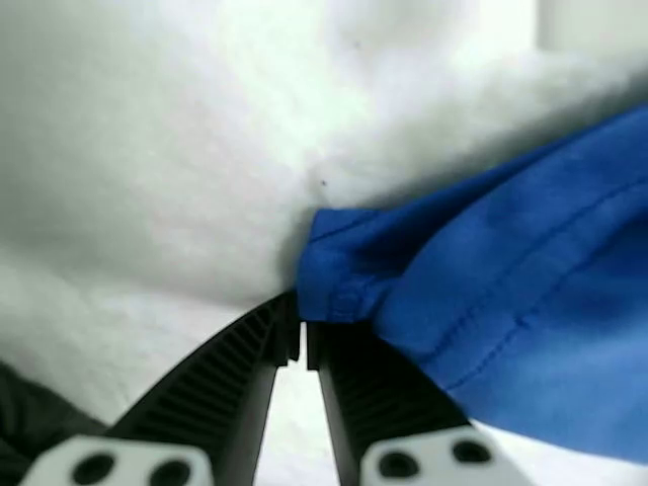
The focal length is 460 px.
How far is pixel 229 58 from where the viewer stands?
0.295 feet

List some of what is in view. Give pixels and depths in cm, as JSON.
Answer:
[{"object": "blue shirt", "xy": [506, 274], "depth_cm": 10.3}]

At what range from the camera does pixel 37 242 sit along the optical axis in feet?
0.406

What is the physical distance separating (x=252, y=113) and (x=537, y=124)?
0.210 ft

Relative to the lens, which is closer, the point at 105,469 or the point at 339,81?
the point at 105,469

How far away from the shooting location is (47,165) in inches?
4.26

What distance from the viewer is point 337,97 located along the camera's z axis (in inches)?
3.84

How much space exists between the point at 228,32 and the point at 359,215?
51 mm

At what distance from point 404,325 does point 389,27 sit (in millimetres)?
66

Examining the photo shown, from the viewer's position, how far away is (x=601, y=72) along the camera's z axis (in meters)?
0.096

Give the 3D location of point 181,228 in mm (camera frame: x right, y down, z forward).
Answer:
(-37, -4, 120)

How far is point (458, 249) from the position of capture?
0.104 metres

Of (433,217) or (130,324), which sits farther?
(130,324)

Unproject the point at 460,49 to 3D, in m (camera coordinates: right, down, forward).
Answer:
(0.027, -0.039, 0.092)

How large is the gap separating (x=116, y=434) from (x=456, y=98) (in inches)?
3.67

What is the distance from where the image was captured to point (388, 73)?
9.4 centimetres

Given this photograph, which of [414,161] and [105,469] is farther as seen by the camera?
[414,161]

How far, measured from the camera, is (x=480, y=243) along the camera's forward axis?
0.337 ft
